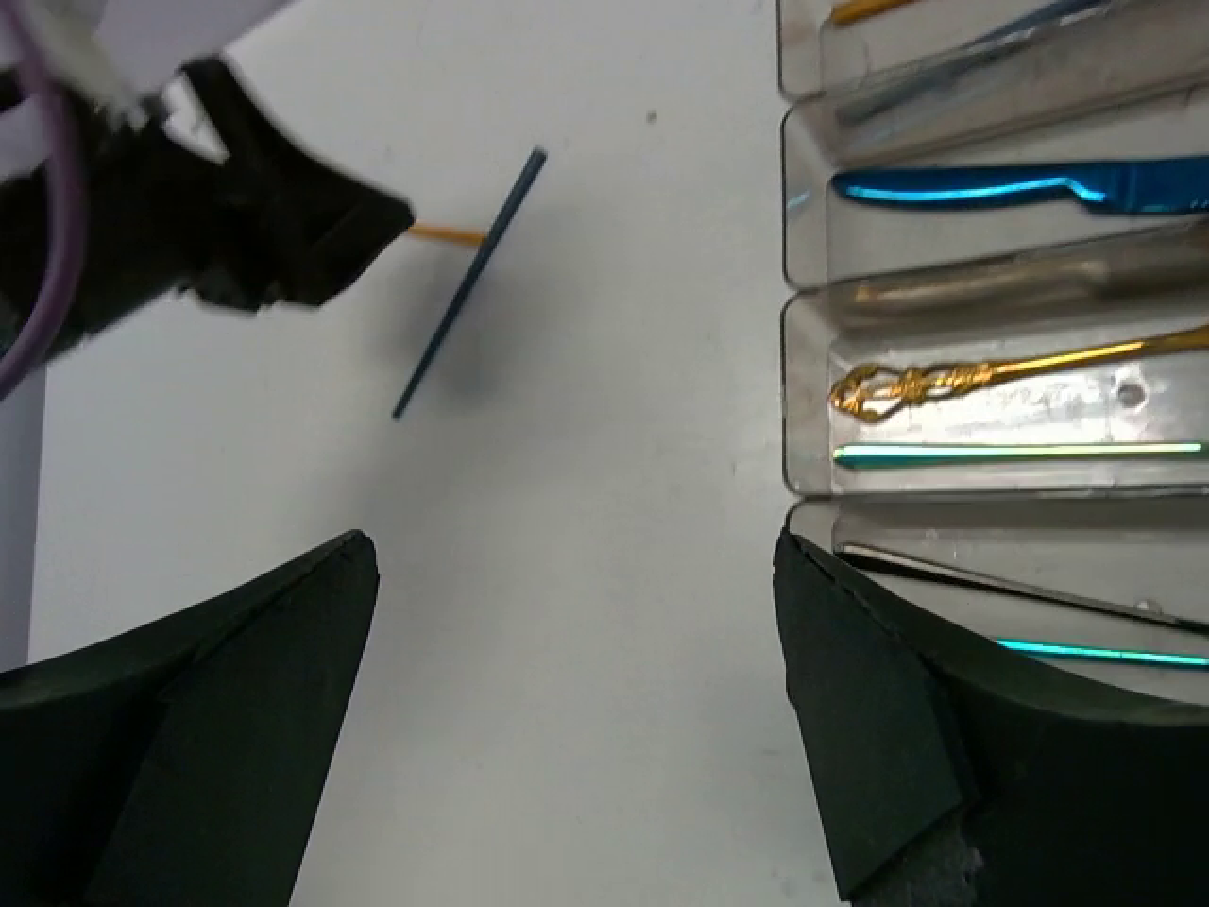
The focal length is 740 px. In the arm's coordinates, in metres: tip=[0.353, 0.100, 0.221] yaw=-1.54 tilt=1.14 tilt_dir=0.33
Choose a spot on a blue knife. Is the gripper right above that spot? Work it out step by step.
Blue knife: at (1115, 188)
Where the gripper would land: (846, 570)
Offset right in the picture ≈ 0.110 m
Offset up in the picture ≈ 0.144 m
Picture right, in the arm's axes = (cos(yaw), sin(yaw)) = (cos(-1.54), sin(-1.54)) = (0.031, -1.000)
Picture up, in the arm's axes = (-sin(yaw), cos(yaw)) = (1.000, 0.031)
Move = offset right × picture right + offset up × picture up = 0.110 × (0.031, -1.000) + 0.144 × (1.000, 0.031) = (0.147, -0.106) m
Goal = tip + move = (0.353, 0.100) + (0.147, -0.106) = (0.500, -0.006) m
Distance to move = √(0.147² + (-0.106)²) = 0.181 m
Lined up (within 0.02 m)? 0.181 ≥ 0.02, so no
